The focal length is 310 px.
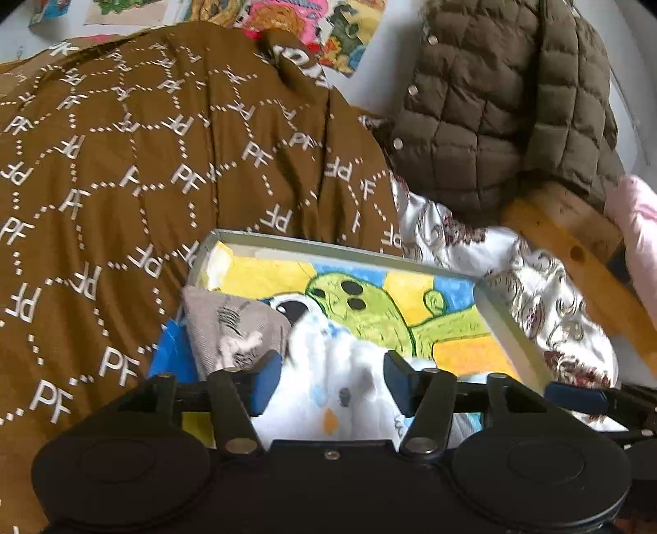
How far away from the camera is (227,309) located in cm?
20.8

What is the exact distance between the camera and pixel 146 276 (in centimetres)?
23.1

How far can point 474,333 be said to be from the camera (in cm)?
34.5

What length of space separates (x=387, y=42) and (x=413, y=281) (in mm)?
800

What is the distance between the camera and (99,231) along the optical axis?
7.88 inches

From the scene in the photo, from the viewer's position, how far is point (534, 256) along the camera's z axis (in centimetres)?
40.9

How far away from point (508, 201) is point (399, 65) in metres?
0.584

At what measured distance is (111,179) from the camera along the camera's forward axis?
0.708 feet

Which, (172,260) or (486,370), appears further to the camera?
(486,370)

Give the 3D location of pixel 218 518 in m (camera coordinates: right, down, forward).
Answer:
(-0.019, 0.041, 0.039)

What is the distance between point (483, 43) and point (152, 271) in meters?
0.699

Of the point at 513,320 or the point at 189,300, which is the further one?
the point at 513,320

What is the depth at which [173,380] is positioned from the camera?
86mm

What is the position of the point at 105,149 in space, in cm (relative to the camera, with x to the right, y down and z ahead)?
(-22.1, -13.0, 21.8)

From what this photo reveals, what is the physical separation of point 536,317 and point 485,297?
0.092 metres

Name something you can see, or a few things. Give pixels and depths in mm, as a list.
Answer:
- quilted olive jacket (505, 102): 472 mm
- grey-beige cloth (229, 329): 193 mm

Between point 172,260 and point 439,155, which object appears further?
point 439,155

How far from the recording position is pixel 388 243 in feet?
1.248
